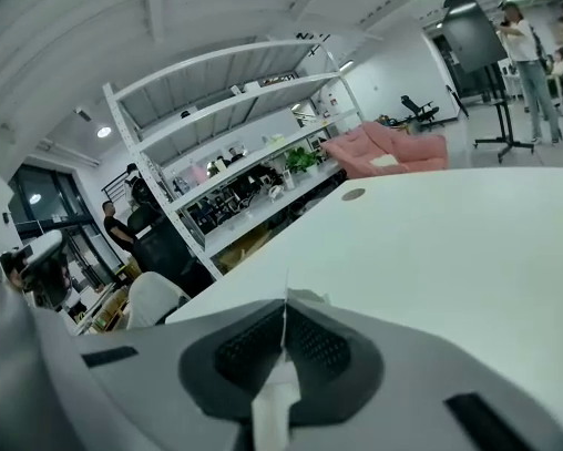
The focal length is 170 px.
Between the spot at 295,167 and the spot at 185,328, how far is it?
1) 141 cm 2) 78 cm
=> 1
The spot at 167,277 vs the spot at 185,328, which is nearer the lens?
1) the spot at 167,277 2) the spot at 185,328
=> 2
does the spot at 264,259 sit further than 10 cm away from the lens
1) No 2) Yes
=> 2
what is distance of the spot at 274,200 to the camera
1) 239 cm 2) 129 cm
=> 2
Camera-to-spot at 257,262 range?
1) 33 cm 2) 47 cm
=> 1
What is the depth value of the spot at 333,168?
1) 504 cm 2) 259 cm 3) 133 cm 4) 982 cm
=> 3
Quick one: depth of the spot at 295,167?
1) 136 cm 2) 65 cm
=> 1
